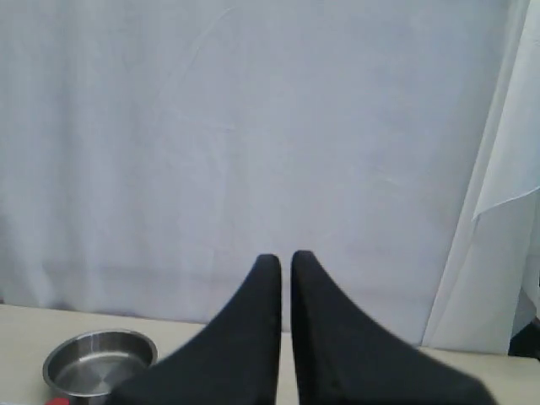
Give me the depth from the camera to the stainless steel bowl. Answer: 74.7 cm
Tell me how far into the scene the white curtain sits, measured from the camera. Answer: 83.7 cm
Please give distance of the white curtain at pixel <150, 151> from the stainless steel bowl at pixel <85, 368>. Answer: 41.4 cm
